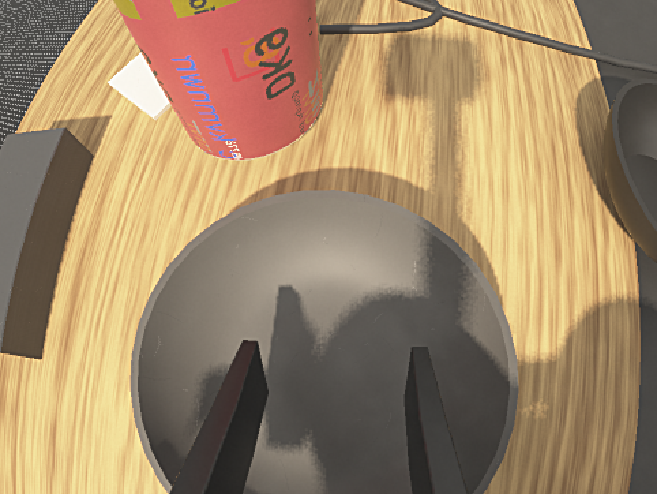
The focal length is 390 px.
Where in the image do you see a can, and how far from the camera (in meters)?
(222,30), 0.097 meters

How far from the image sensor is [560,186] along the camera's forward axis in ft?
0.508

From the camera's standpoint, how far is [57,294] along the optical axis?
15.2 cm

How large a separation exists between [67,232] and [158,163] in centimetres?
5.7

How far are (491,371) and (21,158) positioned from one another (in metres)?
0.219

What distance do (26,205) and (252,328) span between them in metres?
0.116

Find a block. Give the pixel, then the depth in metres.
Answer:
(19, 242), 0.131 metres

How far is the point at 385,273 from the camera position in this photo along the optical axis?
137 mm

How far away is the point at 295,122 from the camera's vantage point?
0.152 m

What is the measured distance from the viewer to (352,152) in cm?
16.5

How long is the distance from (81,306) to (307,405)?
0.357 feet

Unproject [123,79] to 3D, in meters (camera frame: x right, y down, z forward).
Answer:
(-0.117, -0.094, 0.188)

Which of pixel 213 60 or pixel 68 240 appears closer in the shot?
pixel 213 60

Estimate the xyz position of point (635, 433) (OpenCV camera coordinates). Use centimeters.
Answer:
(12.9, 7.9, 11.6)

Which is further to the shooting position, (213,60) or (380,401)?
(380,401)

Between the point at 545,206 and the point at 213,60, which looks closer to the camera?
the point at 213,60

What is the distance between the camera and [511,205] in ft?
0.502

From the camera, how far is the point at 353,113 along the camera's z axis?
0.563 ft

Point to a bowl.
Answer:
(326, 369)

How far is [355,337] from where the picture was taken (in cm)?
13.5
